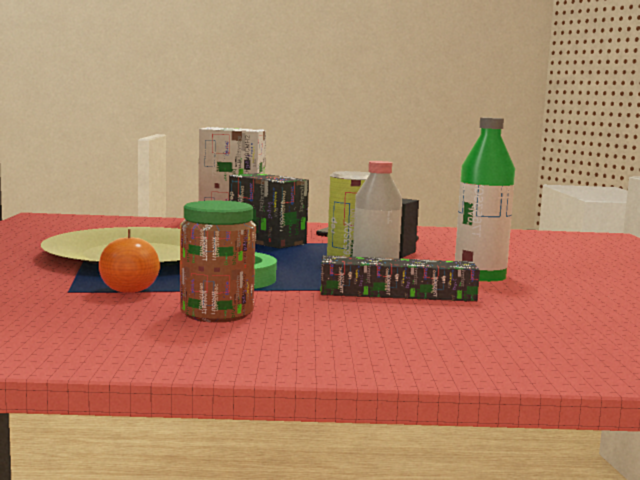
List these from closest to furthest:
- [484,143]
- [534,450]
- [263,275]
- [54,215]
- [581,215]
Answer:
1. [263,275]
2. [484,143]
3. [54,215]
4. [534,450]
5. [581,215]

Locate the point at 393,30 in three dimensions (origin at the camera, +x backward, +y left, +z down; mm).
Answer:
(-4137, -385, -1098)

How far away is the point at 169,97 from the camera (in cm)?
356.0

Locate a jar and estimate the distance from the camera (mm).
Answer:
[217, 261], 766 mm

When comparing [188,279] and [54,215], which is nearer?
[188,279]

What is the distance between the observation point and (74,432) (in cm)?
218.0

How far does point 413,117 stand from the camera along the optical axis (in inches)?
169.52

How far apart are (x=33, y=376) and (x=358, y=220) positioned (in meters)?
0.49

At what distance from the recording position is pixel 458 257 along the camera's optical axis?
1022mm

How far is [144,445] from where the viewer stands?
2117 millimetres

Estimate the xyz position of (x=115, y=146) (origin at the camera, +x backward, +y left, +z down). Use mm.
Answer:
(-3469, 899, -411)

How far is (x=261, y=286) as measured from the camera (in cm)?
92.6

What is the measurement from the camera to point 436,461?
208.9 cm

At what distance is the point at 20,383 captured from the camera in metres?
0.61

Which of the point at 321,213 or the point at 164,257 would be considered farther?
the point at 321,213

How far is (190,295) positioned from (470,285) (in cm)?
31.9

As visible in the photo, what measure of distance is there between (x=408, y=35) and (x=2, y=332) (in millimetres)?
3737

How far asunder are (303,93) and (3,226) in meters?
2.78
